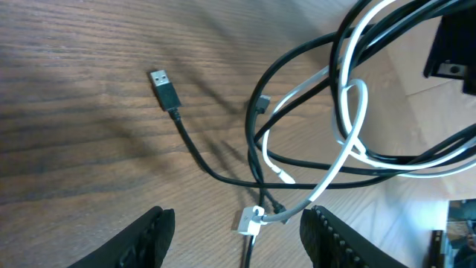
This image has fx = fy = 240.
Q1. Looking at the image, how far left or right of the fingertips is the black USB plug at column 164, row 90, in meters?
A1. Left: 0.062 meters

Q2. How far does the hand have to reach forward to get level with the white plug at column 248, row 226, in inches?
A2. 3.1 inches

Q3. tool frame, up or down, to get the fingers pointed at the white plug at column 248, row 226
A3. Down

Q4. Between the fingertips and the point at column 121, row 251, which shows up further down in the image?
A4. The point at column 121, row 251

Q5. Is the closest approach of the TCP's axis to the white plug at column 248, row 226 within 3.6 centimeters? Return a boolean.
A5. False

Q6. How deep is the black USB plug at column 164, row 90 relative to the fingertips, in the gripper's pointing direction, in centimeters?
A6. 12.6 centimeters

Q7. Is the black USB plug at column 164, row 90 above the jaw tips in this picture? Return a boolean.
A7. True

